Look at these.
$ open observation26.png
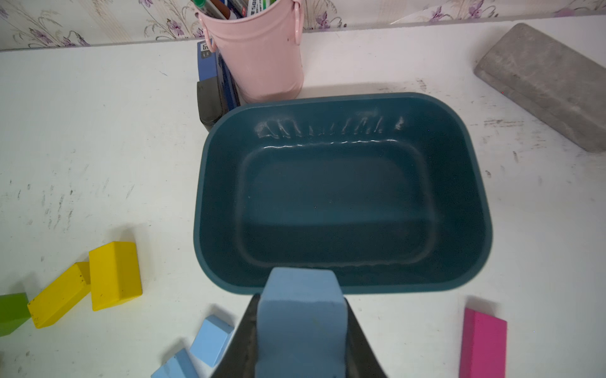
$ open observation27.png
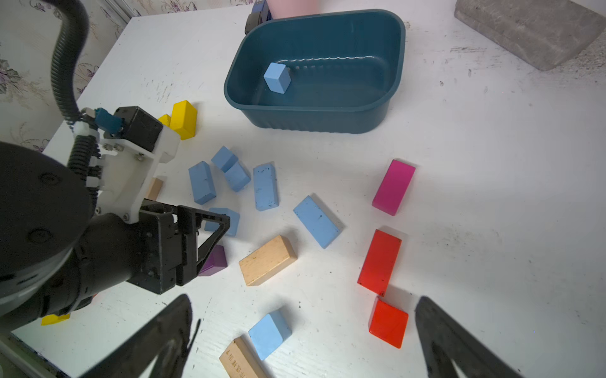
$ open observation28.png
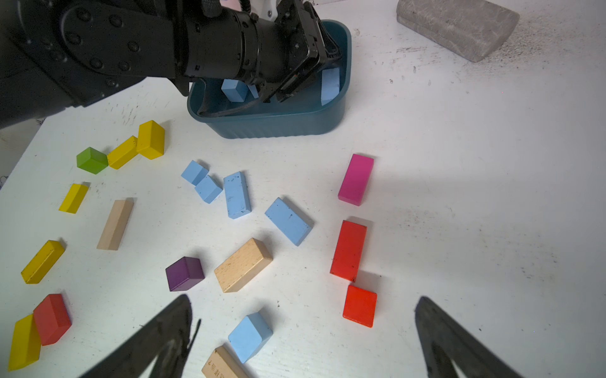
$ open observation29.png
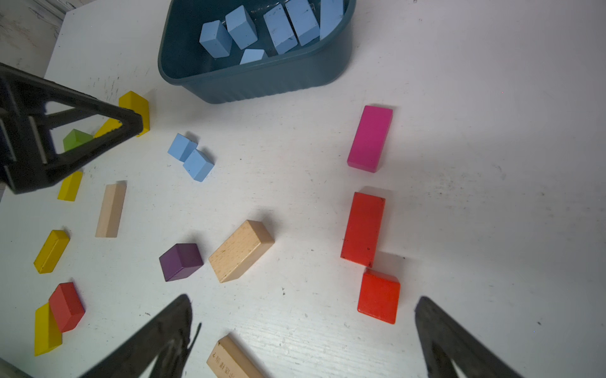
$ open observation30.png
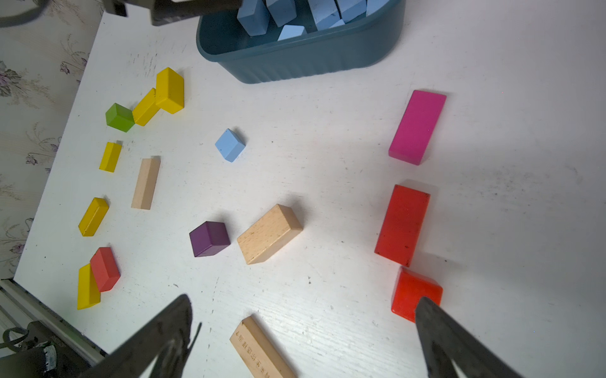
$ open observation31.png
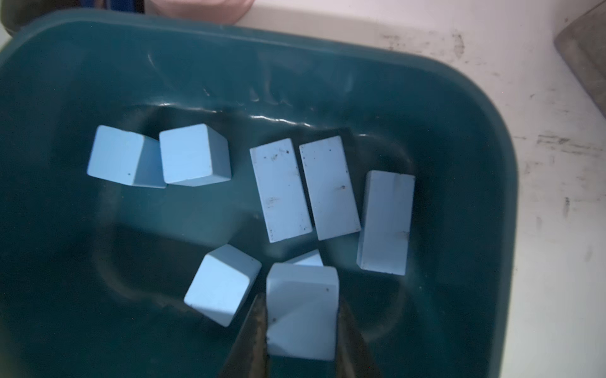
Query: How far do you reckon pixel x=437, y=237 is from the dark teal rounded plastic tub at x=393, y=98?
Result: 0.080 m.
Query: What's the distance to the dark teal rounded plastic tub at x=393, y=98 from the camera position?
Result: 0.115 m.
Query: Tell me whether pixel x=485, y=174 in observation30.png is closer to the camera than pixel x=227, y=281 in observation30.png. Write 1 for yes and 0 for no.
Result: 1
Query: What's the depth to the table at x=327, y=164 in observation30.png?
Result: 0.232 m.
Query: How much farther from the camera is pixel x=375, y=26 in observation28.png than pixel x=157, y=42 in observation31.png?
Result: 0.279 m.
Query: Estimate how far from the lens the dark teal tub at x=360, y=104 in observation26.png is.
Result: 0.211 m.
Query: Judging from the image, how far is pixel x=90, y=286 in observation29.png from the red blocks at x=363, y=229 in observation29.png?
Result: 0.402 m.
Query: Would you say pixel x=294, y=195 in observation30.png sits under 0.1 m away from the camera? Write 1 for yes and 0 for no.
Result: 0
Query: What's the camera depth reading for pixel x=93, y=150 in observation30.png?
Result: 0.436 m.
